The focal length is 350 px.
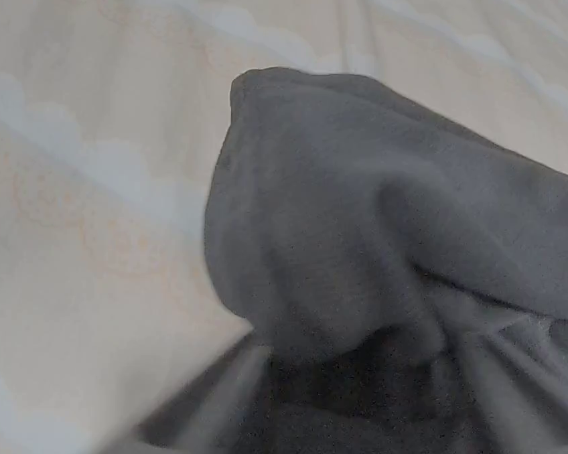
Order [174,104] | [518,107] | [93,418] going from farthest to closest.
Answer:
[518,107], [174,104], [93,418]

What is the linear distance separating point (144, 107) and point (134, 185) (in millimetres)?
29

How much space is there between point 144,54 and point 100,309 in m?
0.089

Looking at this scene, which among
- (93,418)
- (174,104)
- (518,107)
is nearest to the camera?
(93,418)

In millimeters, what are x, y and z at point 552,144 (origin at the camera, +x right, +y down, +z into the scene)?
(129, -36, 133)

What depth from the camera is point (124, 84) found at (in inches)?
4.56

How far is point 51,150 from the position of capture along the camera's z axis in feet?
0.346

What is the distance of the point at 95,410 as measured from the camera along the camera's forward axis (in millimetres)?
87

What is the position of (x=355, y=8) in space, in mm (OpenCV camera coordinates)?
(30, -101, 139)

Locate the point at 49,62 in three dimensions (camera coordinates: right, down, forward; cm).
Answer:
(-9.3, -5.7, 11.5)

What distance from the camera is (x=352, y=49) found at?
0.131m

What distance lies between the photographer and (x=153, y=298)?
0.319ft

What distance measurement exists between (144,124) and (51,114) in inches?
1.38

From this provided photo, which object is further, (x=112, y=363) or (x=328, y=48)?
(x=328, y=48)

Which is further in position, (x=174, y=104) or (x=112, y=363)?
(x=174, y=104)

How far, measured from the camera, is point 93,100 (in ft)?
0.369

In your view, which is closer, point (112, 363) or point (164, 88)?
point (112, 363)

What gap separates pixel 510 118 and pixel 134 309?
0.549ft

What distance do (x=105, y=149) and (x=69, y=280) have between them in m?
0.041

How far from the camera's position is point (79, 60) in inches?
4.59

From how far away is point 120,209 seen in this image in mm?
103

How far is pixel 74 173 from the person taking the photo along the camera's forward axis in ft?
0.343

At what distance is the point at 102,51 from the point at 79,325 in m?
0.096
